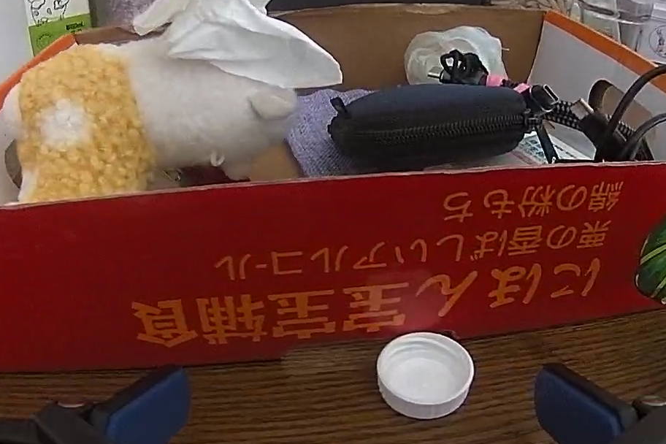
Does the white bottle cap at x=423, y=370 fit in 5 cm of space side to side? Return a boolean.
=> True
Depth of the white bottle cap at x=423, y=370 from the viewer?
=> 16.8 cm
For the cardboard box at x=277, y=261 and the white tissue at x=215, y=20, whose distance to the camera is larger?
=> The white tissue
